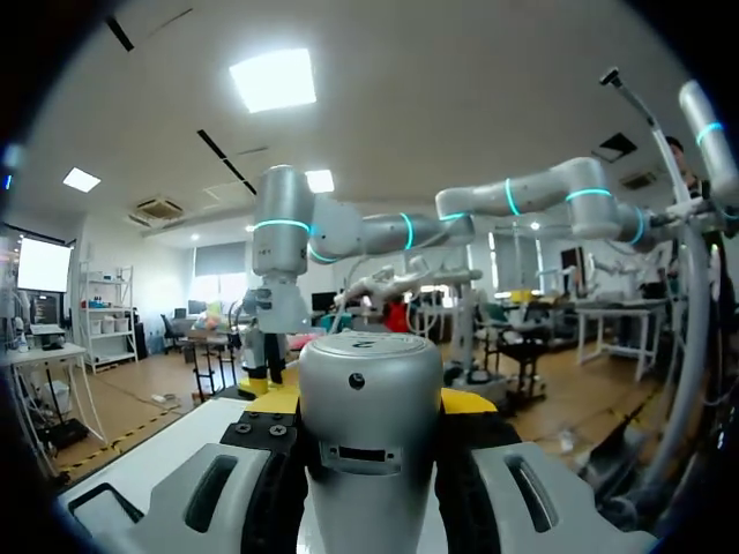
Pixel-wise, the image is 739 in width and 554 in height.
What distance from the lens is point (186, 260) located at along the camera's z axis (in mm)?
4601

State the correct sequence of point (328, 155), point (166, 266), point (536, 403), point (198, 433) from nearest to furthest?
point (198, 433), point (536, 403), point (328, 155), point (166, 266)

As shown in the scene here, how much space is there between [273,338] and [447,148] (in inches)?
108.57

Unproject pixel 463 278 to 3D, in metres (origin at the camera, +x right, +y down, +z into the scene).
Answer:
(0.716, -0.055, 1.896)

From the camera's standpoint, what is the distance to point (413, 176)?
10.015ft

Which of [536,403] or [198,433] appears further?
[536,403]

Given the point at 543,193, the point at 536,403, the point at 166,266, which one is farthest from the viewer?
the point at 166,266

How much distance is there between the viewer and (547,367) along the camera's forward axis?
8.066ft

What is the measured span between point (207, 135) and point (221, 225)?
2.519m

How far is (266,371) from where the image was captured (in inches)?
14.18

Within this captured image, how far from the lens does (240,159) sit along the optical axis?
2191 millimetres

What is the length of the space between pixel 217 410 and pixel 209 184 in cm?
323.0

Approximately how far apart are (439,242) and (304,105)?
1.868 meters

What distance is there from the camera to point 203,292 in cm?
442.3

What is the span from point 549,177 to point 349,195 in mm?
3532

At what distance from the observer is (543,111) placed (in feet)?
4.720

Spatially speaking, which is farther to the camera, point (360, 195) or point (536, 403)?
point (360, 195)

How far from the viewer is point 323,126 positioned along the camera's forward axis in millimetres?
1928

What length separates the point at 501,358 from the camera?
3009mm

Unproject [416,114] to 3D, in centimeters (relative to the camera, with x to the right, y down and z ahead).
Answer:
(37.5, -156.4, 182.3)

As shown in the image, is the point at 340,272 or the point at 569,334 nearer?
the point at 569,334

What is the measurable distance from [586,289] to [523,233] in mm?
1868

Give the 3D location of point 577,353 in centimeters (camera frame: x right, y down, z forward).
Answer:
(308.0, 103.9, 266.1)
